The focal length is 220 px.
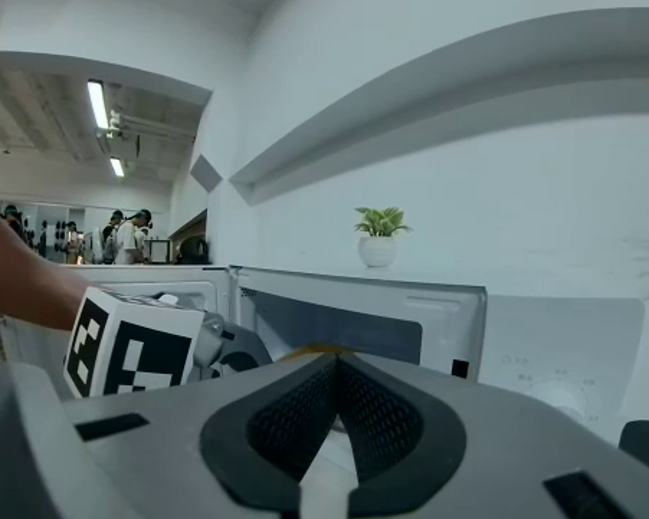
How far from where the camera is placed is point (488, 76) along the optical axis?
34.9 centimetres

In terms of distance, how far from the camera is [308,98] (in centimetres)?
64.8

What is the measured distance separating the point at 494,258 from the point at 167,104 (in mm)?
3878

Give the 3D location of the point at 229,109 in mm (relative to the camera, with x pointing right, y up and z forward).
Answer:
(-664, 1008, 1234)

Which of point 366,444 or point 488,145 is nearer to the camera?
point 366,444

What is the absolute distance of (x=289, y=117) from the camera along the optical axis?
734mm

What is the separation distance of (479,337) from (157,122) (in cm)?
416.7

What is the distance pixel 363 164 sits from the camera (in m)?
0.676

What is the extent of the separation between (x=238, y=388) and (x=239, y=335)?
0.139 meters

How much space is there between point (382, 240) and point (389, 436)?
264mm

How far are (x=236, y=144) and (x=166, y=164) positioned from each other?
4.177 metres

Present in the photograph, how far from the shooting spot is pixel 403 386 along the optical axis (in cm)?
7.1

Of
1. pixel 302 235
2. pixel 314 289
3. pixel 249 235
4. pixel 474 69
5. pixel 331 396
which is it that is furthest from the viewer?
pixel 249 235

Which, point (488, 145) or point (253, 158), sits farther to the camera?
point (253, 158)

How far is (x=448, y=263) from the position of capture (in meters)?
0.485

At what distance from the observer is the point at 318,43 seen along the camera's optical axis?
623 mm

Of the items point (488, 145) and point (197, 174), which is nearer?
point (488, 145)

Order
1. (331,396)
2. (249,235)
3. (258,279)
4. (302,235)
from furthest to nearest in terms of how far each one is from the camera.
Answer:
(249,235) → (302,235) → (258,279) → (331,396)

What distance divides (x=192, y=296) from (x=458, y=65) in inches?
28.38

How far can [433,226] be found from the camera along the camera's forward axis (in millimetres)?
511

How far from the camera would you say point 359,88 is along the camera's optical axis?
48.1cm

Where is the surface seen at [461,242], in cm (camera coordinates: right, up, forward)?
(32.5, 3.8, 45.9)

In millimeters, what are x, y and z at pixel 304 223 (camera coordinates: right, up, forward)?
(-87, 153, 917)
